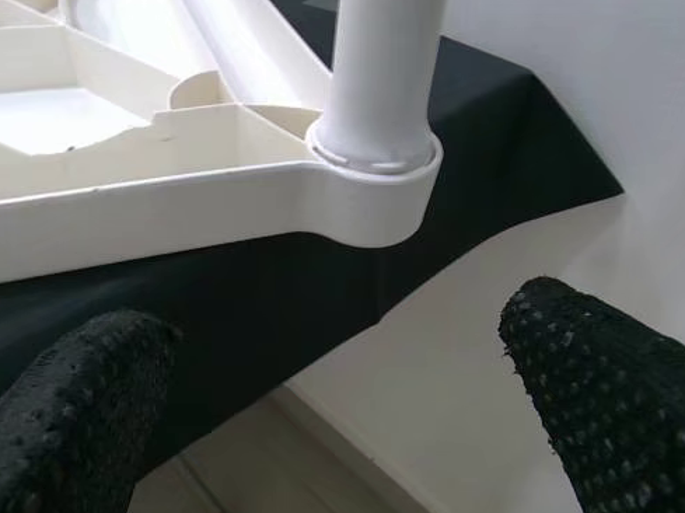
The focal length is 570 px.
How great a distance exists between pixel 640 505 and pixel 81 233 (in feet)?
0.602

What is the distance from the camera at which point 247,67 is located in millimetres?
340

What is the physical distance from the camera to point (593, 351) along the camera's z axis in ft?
0.259

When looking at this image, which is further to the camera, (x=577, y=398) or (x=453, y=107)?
(x=453, y=107)

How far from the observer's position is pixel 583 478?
0.080 m

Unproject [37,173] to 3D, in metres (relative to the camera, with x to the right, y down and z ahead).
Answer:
(-0.122, -0.033, 0.222)

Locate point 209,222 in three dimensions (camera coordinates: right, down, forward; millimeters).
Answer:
(-50, -13, 212)

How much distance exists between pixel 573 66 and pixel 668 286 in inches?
5.99

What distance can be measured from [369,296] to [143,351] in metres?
0.229

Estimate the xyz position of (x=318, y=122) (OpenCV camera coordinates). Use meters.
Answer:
(-0.009, -0.048, 0.211)

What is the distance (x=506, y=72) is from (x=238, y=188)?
235 mm

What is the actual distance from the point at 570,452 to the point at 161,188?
0.516 ft

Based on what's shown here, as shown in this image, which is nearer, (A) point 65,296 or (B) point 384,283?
(A) point 65,296

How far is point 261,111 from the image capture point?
0.782ft

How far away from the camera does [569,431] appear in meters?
0.084

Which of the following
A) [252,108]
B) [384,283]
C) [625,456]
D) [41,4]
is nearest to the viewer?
[625,456]

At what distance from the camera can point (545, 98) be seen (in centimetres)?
37.4

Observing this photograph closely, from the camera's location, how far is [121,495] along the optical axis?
77 millimetres

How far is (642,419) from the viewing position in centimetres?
6.9

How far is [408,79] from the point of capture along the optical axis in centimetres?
19.2

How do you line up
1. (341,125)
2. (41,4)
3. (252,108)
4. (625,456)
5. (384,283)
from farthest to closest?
1. (41,4)
2. (384,283)
3. (252,108)
4. (341,125)
5. (625,456)

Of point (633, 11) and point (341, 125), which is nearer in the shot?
point (341, 125)

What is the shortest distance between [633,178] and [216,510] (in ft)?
2.411
